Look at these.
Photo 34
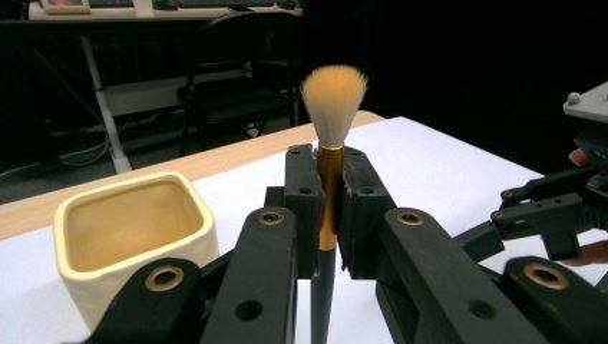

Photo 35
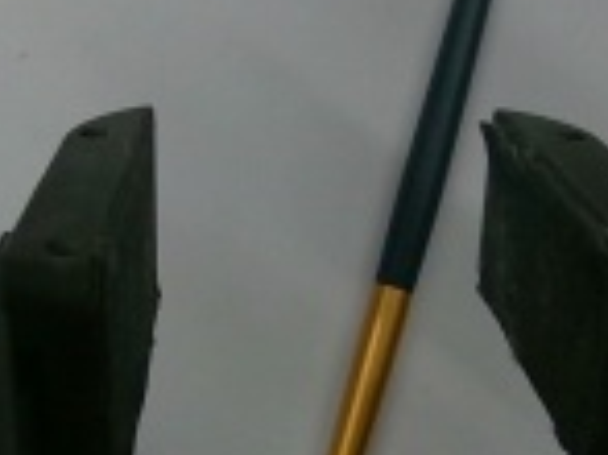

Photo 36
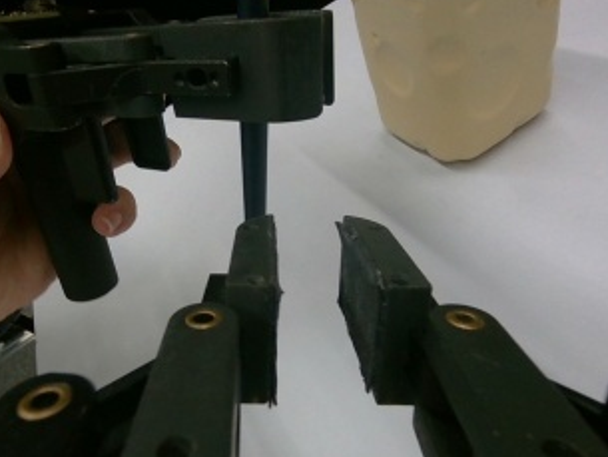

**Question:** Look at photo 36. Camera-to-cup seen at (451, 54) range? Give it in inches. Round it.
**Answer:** About 8 in

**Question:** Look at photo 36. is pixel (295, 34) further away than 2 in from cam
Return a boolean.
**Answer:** True

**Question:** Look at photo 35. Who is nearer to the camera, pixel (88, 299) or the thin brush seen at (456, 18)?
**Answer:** Pixel (88, 299)

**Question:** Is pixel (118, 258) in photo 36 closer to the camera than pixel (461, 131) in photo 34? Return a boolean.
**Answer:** True

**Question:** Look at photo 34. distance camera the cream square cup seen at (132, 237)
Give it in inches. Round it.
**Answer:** About 9 in

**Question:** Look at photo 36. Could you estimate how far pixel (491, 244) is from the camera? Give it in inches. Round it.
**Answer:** About 9 in

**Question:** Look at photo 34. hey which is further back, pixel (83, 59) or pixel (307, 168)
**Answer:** Pixel (83, 59)

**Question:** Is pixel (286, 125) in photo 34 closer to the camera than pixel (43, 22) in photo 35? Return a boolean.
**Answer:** False

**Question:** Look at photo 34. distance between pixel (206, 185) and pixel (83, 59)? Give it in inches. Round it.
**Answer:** About 62 in

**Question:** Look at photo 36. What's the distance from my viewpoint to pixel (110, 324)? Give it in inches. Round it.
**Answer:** About 11 in

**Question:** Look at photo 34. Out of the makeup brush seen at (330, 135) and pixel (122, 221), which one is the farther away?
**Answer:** Pixel (122, 221)

